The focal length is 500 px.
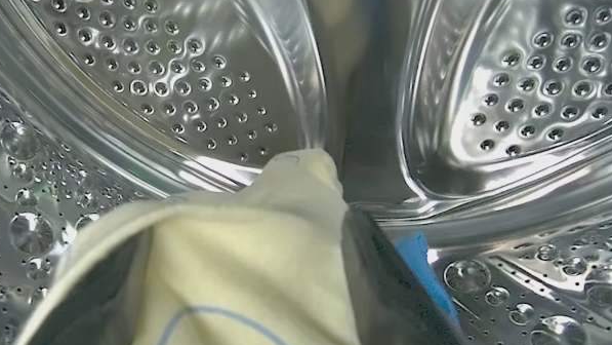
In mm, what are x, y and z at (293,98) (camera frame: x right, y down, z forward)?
(-8, -47, 316)

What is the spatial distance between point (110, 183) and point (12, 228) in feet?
0.242

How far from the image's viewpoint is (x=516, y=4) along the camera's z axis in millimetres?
282

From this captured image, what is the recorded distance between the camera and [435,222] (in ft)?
1.150

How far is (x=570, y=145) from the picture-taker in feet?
1.041

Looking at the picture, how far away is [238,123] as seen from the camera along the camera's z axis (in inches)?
13.12

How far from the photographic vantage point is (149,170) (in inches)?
13.25

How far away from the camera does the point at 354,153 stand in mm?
333

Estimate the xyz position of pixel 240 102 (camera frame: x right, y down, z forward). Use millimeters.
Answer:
(-43, -46, 324)

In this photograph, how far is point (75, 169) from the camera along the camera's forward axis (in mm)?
304

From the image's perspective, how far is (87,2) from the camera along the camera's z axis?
28.4 cm

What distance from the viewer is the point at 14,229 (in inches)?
10.05

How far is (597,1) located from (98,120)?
29.9 centimetres

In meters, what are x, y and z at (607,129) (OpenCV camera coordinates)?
(0.173, -0.025, 0.307)
